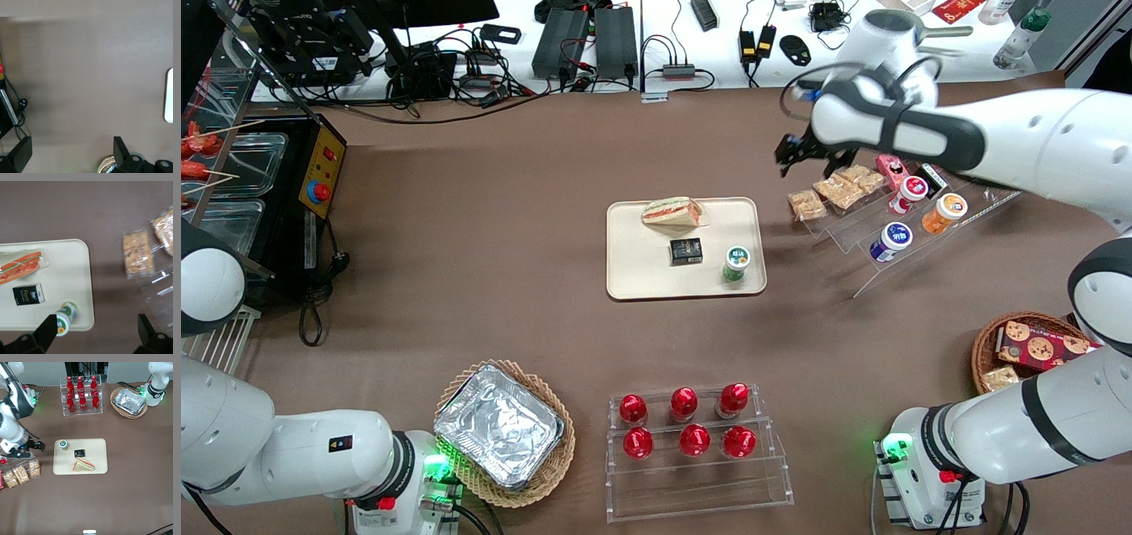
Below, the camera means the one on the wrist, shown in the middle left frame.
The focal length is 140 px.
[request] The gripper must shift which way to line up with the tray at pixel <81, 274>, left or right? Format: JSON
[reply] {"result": "left"}
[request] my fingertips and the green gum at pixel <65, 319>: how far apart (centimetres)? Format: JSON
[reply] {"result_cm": 20.7}
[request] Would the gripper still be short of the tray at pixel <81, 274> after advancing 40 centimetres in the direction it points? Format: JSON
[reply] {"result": false}
